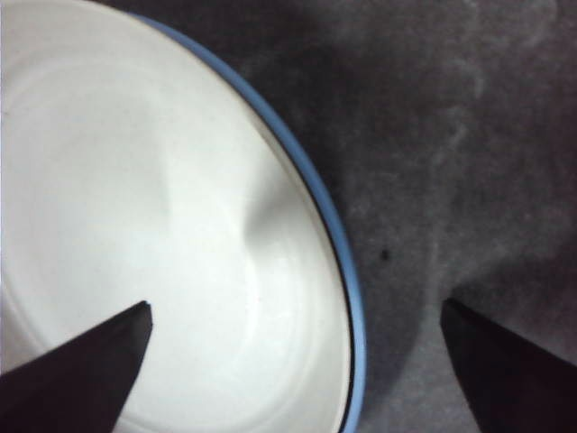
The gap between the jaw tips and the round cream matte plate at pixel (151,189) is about 0.079m.
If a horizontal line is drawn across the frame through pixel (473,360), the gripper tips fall above it.
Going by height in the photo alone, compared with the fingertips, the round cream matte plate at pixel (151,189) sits higher.
